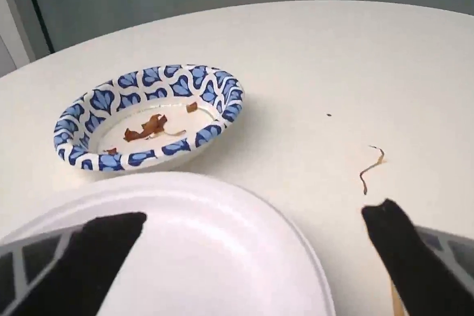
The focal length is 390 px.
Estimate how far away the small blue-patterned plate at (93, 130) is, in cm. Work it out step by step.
Actual span ≈ 17.5 cm
Edge pixels: (54, 130), (242, 105)
Apparent span = √((242 - 54)² + (130 - 105)²) = 190 px
Depth = focal length × actual span / apparent span = 390 × 17.5 / 190 = 35.9 cm
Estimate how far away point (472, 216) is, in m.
0.26
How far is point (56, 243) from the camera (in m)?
0.09
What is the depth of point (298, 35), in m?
0.60
